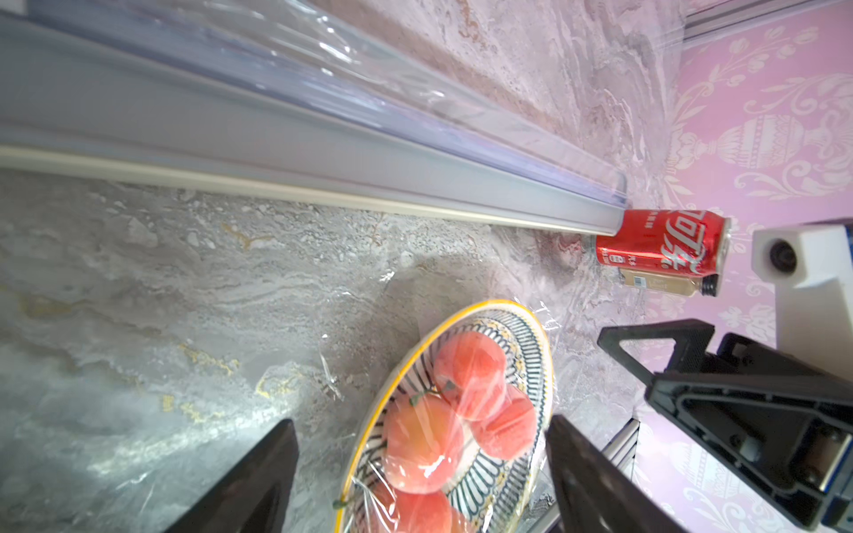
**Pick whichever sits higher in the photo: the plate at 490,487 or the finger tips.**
the finger tips

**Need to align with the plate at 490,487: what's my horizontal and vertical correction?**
right: 2.3 inches, down: 7.7 inches

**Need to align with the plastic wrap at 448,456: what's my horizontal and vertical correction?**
right: 0.5 inches, down: 2.8 inches

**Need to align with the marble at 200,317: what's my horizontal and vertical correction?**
left: 3.7 inches, up: 0.4 inches

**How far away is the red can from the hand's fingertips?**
13.2 inches

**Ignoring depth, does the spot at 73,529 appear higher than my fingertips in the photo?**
no

